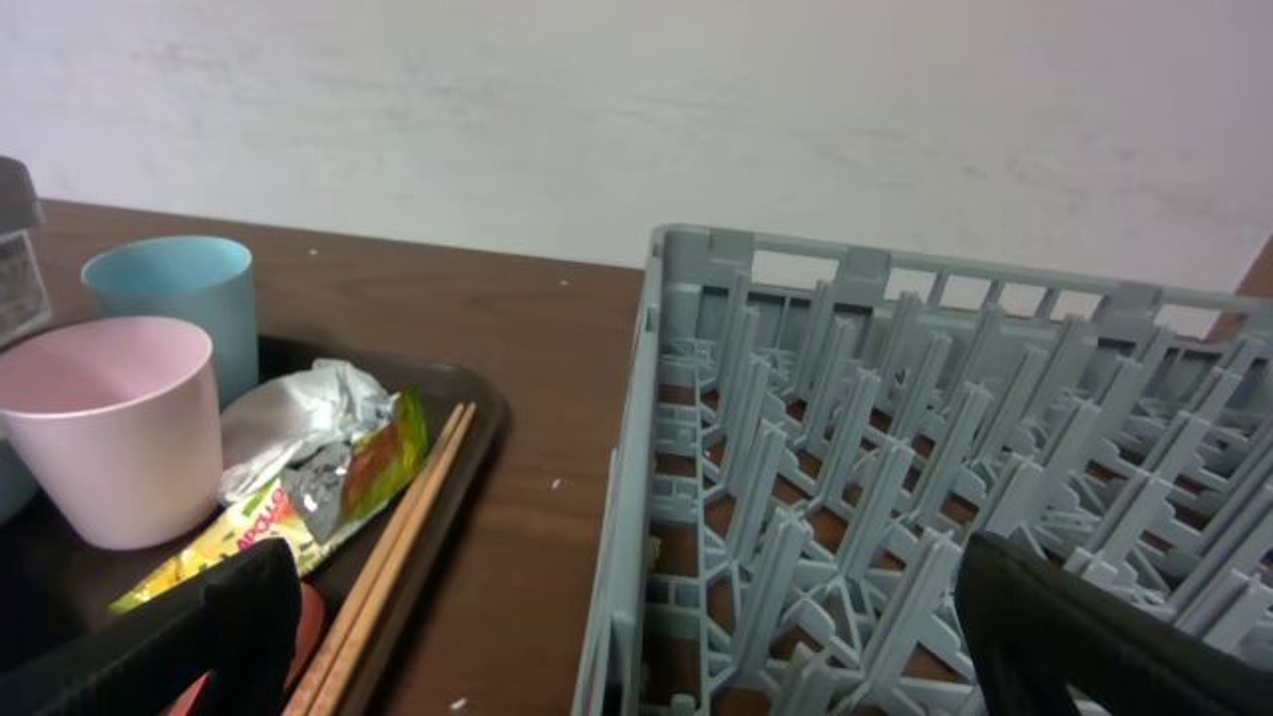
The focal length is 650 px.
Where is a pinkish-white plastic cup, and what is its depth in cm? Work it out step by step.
Pixel: (108, 384)
Opposite edges: (104, 320), (117, 547)
Apparent size = √((117 − 104)² + (547 − 320)²) = 227 px
Physical size ≈ 9.8 cm
Distance = focal length × physical size ÷ apparent size = 650 × 9.8 ÷ 227 = 28.1 cm
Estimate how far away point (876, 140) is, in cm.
54.6
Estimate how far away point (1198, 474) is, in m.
0.392
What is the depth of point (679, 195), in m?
0.579
